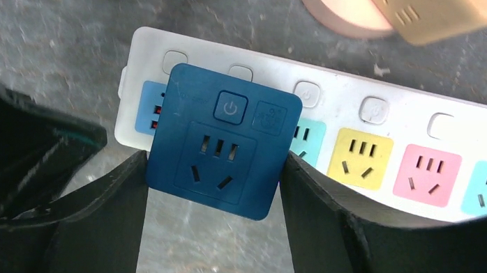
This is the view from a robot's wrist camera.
If a sheet were pulled sideways across the picture so it covered the power strip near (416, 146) before the plug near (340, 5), which side would it come from, right or left?
a: right
b: left
=> a
Going from the bottom of the image toward the top, which do you get to later: the plug or the power strip?
a: the plug
b: the power strip
=> a
If the robot shifts sideways to the camera's right, does it go toward or away from the plug?
a: away from
b: toward
=> b
Suppose the power strip stays put and the gripper edges right from the camera's view. Does the gap between them shrink?
a: no
b: yes
=> b
